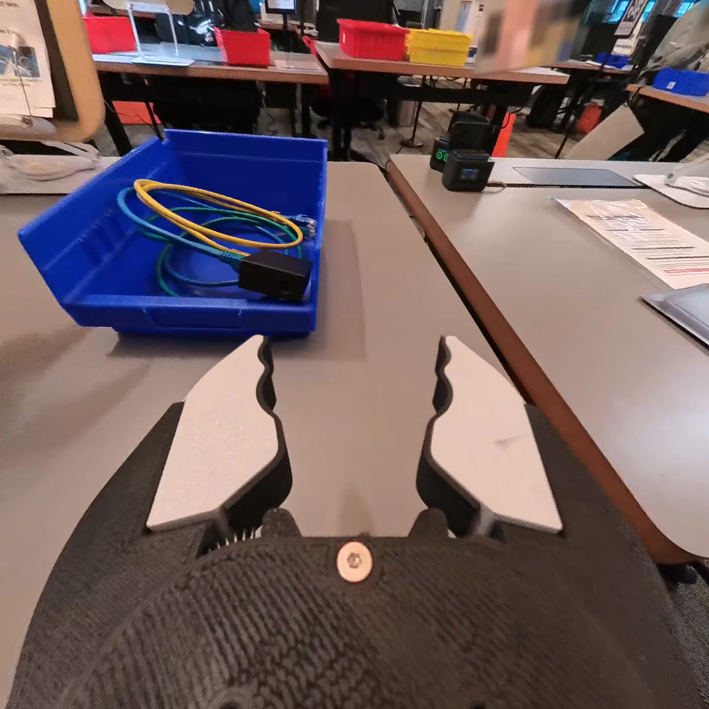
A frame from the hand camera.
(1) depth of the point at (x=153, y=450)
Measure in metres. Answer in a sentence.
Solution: The range from the camera to the point at (x=153, y=450) is 0.074 metres.
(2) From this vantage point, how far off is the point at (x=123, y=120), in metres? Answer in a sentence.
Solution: The camera sees the point at (x=123, y=120) at a depth of 2.661 metres.
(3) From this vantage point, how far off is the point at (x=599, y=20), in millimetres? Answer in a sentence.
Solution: From the lens, the point at (x=599, y=20) is about 3803 millimetres away.
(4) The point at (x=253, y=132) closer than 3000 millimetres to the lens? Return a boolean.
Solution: True
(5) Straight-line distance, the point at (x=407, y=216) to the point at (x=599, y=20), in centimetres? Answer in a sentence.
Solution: Measured point to point, the point at (x=407, y=216) and the point at (x=599, y=20) are 603.3 centimetres apart.
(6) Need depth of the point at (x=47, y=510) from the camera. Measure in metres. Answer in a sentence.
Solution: From the viewpoint of this photo, the point at (x=47, y=510) is 0.190 metres away.
